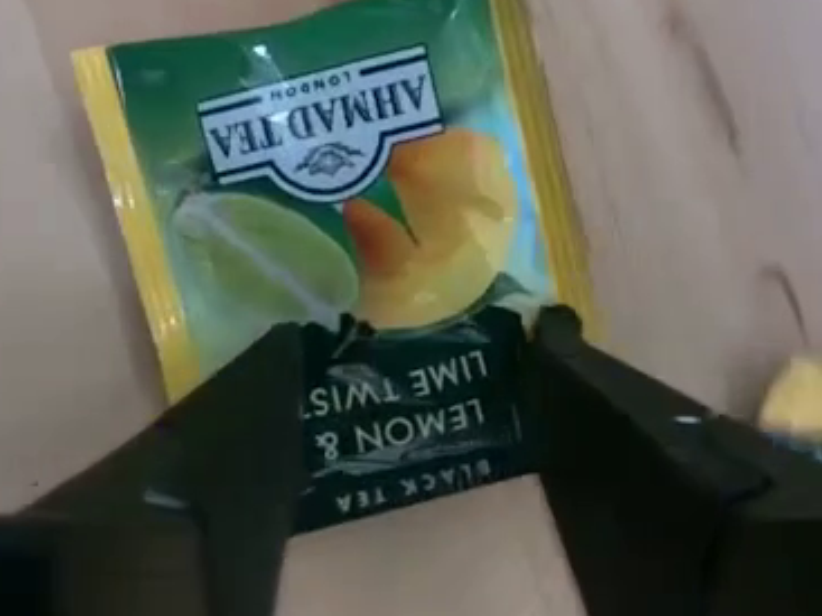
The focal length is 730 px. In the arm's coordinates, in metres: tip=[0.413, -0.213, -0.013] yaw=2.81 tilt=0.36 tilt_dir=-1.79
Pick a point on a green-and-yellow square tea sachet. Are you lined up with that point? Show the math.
Green-and-yellow square tea sachet: at (346, 267)
Where the gripper would land: (427, 362)
Error right in the picture ≈ -0.012 m
Error up in the picture ≈ 0.015 m
Picture right, in the arm's axes = (cos(yaw), sin(yaw)) = (cos(2.81), sin(2.81)) = (-0.946, 0.326)
Picture up, in the arm's axes = (-sin(yaw), cos(yaw)) = (-0.326, -0.946)
Move = error right * picture right + error up * picture up = -0.012 * (-0.946, 0.326) + 0.015 * (-0.326, -0.946) = (0.006, -0.018) m
New position = tip + move = (0.413, -0.213) + (0.006, -0.018) = (0.419, -0.231) m
Distance to move = sqrt(0.006^2 + (-0.018)^2) = 0.019 m
Lined up (within 0.02 m)? 0.019 < 0.02, so yes
